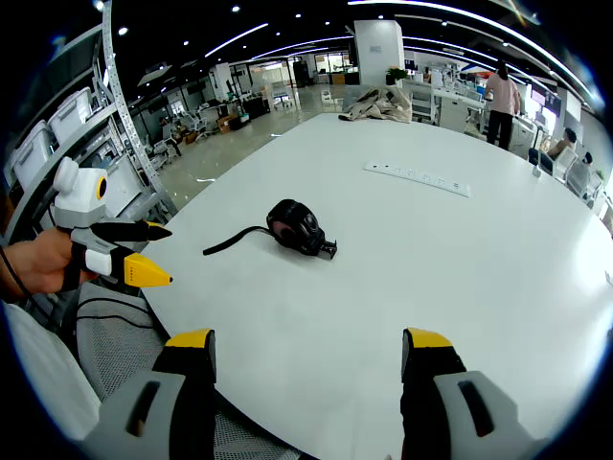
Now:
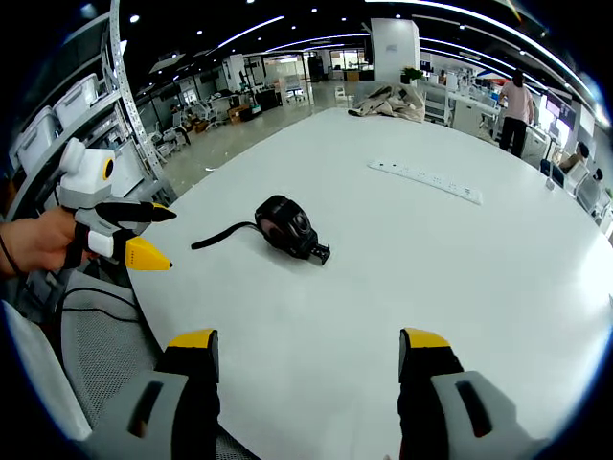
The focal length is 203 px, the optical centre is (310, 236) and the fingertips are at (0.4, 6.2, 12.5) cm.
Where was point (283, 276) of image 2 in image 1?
[292, 274]
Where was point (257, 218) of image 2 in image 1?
[268, 221]
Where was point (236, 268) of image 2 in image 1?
[247, 270]
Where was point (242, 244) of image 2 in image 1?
[254, 247]
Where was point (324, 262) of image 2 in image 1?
[332, 256]
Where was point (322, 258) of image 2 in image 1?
[330, 253]
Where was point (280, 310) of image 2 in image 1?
[286, 309]
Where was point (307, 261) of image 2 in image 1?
[317, 257]
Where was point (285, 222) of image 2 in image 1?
[297, 223]
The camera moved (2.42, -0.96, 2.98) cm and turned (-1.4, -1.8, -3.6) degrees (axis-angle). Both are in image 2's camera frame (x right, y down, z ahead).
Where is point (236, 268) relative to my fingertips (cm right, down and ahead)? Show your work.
Match in image 1: (247, 270)
Lens distortion: too large to triangulate
Depth ≈ 31.6 cm
Right of the camera ≈ -12.3 cm
Down from the camera ≈ 5.3 cm
Offset = (right, down, depth) − fingertips = (-12.3, 5.3, 31.6) − (0.4, 6.2, 12.5) = (-12.7, -0.9, 19.1) cm
Between the fingers? no
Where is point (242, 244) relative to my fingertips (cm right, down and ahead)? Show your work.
Match in image 1: (254, 247)
Lens distortion: small
With the camera's turn undone = (254, 247) rotated by (1.4, 1.8, 3.6) degrees = (260, 239)
Disparity in x = 260 − 242 = 18 px
Pixels from centre = 260 − 310 = -50 px
Depth = (focal length × move right − pixels from centre × move ahead) / disparity = (203 × 2.42 − (-50) × 2.98) / 18 = (491.26 − (-149)) / 18 = 640.26 / 18 = 35.6 cm
Right of the camera ≈ -12.4 cm
Down from the camera ≈ 1.5 cm
Offset = (right, down, depth) − fingertips = (-12.4, 1.5, 35.6) − (0.4, 6.2, 12.5) = (-12.8, -4.7, 23.1) cm
Between the fingers? no
